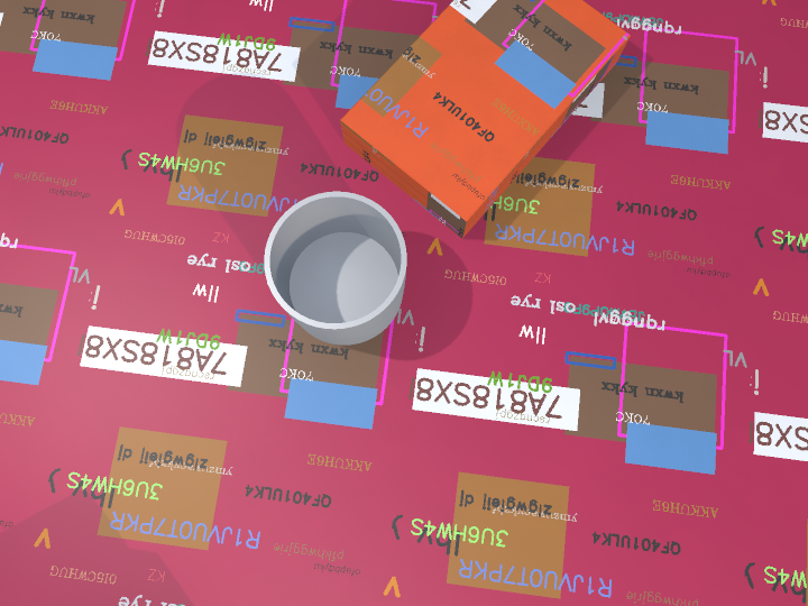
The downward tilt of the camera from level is 78°.
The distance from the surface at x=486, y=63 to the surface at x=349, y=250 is 14 cm.
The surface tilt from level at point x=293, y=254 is 87°.
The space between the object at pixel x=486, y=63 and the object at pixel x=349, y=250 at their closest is 3 cm.
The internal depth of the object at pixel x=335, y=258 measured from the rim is 6 cm.
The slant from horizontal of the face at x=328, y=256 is 0°.
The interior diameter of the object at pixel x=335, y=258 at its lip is 7 cm.
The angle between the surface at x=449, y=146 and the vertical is 90°.
